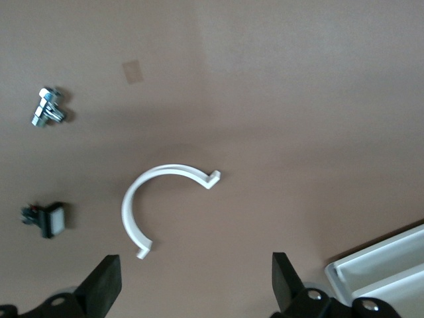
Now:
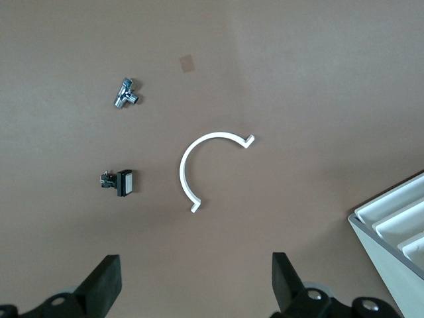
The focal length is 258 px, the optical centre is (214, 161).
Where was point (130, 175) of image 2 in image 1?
[59, 211]
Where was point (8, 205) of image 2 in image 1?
out of view
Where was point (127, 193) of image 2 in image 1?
[55, 233]
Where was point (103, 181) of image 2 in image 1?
[24, 218]
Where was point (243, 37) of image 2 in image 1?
[212, 40]
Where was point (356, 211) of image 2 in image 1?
[336, 263]
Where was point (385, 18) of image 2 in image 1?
[407, 28]
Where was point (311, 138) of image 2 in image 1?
[292, 177]
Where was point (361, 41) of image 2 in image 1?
[370, 58]
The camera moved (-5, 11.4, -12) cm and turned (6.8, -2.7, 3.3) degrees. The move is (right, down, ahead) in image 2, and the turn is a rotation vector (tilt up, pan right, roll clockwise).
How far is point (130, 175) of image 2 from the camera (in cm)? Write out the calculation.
Same point in image 1: (59, 211)
Lens distortion: small
Corrected for the turn = (59, 211) rotated by (-6.8, 2.7, -3.3) degrees = (74, 251)
Disparity in y = 251 - 175 = 76 px
Pixels from centre = 251 - 161 = 90 px
Depth = (focal length · move down - pixels from centre · move ahead) / disparity = (258 · 11.4 - 90 · (-12)) / 76 = (2941.2 - (-1080)) / 76 = 4021.2 / 76 = 52.9 cm
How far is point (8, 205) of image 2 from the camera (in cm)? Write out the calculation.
Same point in image 1: out of view, so can't triangulate
Estimated depth ≈ 55.3 cm
